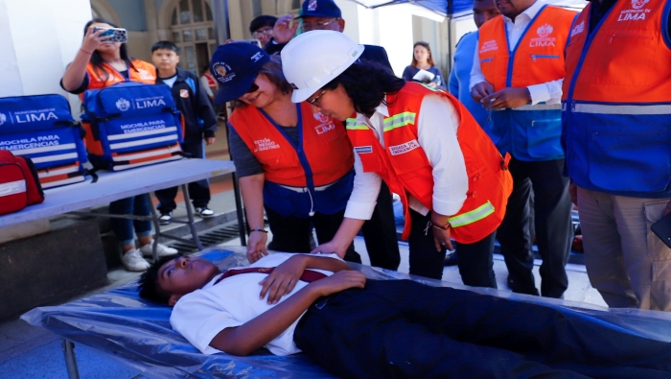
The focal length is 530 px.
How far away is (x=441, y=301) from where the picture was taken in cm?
177

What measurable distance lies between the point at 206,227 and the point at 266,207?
8.16 ft

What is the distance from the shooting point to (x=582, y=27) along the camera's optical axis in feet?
6.59

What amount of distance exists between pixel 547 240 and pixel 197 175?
1992 mm

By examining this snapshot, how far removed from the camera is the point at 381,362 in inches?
60.6

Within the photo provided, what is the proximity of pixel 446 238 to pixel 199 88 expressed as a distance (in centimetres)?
347

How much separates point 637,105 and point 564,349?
0.86m

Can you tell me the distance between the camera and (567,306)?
1.94m

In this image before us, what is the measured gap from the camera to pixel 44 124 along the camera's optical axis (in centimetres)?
296

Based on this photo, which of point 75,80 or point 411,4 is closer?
point 75,80

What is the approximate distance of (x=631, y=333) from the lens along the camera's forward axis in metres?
1.60

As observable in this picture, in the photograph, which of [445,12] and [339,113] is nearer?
[339,113]

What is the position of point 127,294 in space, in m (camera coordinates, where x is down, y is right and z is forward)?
(0.47, -0.94, 2.40)

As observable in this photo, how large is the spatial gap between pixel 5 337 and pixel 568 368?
2.89m

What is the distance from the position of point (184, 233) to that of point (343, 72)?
130 inches

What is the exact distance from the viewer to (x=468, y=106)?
126 inches

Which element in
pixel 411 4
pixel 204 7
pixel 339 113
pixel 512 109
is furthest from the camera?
pixel 204 7

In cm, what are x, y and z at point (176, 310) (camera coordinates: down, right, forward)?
(45, -59, 196)

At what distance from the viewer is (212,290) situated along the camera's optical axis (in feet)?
6.31

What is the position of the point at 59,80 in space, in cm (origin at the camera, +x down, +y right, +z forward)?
(-77, -193, 370)

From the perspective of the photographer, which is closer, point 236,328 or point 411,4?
point 236,328

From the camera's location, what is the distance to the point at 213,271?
2.28 meters

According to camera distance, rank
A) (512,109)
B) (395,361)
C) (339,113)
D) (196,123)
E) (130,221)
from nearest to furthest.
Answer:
(395,361) → (339,113) → (512,109) → (130,221) → (196,123)
